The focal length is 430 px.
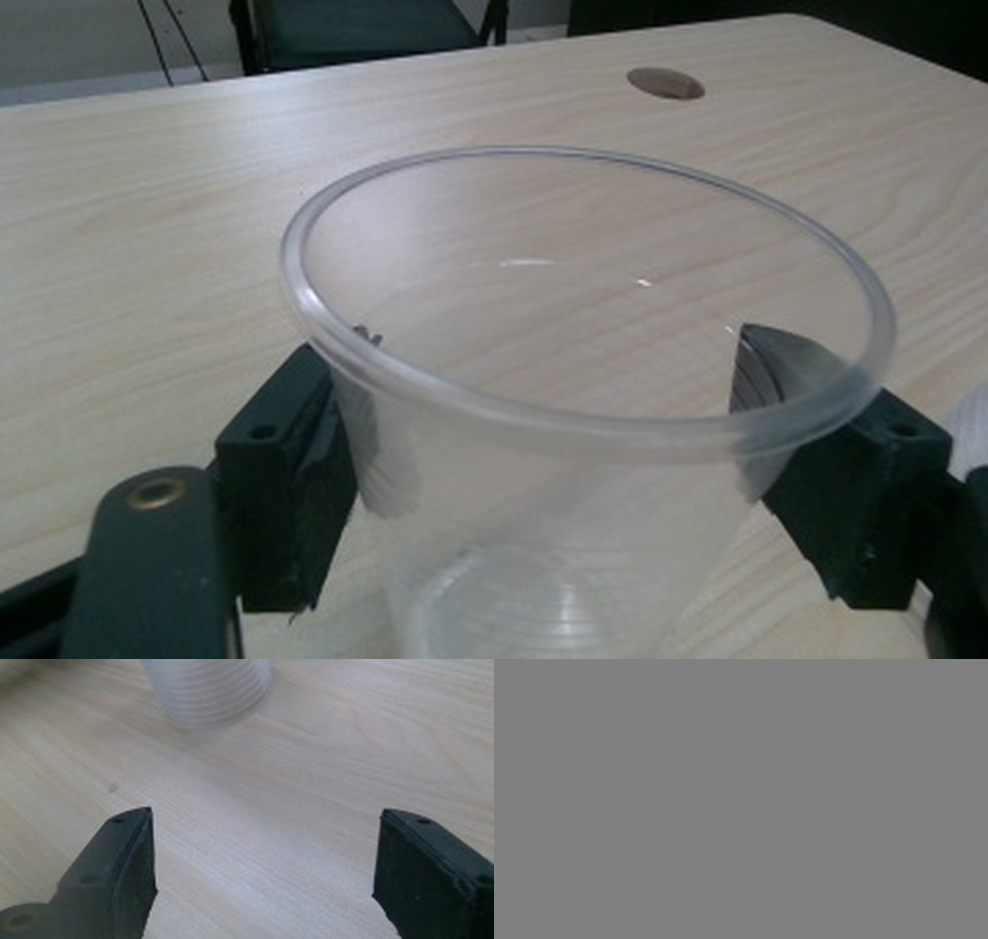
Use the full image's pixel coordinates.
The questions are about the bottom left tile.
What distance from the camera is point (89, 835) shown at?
21.3 cm

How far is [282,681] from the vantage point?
0.825 feet

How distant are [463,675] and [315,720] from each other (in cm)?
7.6

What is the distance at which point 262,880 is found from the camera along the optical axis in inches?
6.88

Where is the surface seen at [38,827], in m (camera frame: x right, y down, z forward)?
(-0.113, 0.015, 0.225)

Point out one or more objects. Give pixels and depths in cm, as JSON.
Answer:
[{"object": "bare tabletop", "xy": [402, 725], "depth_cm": 20.9}]

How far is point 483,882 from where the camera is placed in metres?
0.072

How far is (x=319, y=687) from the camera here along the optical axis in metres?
0.240

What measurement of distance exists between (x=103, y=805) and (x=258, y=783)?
84 millimetres

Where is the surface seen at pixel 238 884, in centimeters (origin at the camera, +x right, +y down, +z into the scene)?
(-0.3, 3.5, 17.6)

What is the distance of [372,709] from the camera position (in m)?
0.220

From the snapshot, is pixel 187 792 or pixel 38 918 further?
pixel 187 792

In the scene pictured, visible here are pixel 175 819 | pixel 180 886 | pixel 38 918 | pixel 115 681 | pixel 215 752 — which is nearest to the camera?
pixel 38 918

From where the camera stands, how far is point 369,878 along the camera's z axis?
0.541 feet

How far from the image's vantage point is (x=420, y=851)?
0.282 feet

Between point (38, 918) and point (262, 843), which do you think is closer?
point (38, 918)

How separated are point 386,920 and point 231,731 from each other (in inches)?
5.07

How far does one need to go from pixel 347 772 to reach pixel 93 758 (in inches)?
5.75
